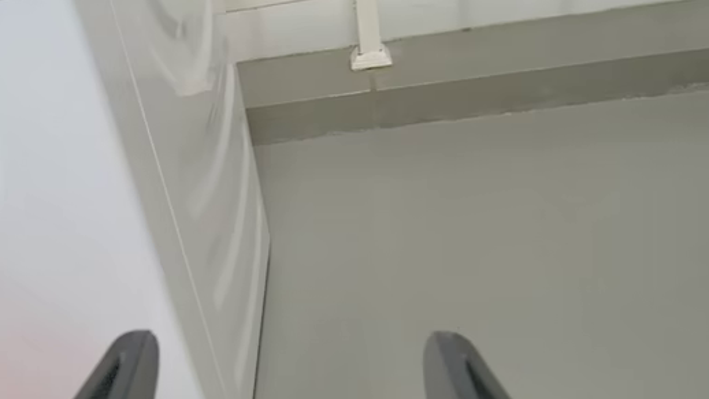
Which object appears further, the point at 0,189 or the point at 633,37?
the point at 633,37

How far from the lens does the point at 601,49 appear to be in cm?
128.2

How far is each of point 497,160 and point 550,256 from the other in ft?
0.90

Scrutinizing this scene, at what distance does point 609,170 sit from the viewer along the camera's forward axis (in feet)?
3.46

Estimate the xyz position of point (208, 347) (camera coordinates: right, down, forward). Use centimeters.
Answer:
(-11.8, 11.9, 52.8)

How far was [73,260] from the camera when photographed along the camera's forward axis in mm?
427

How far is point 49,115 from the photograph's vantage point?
14.88 inches

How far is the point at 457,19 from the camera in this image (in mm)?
1477

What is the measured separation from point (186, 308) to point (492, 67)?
35.91 inches

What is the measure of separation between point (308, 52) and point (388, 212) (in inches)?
21.35

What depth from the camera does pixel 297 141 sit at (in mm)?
1284

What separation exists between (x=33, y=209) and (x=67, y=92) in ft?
0.28

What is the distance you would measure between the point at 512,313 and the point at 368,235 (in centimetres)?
25.1

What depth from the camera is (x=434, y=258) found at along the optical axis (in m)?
0.90

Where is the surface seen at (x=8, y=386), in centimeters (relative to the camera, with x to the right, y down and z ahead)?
(-26.7, 14.2, 48.1)

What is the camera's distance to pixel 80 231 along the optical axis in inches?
16.39

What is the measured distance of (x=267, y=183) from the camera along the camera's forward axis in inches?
44.98

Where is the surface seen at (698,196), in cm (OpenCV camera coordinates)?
(45.3, 0.0, 96.7)

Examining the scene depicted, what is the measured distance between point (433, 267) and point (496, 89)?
473 millimetres
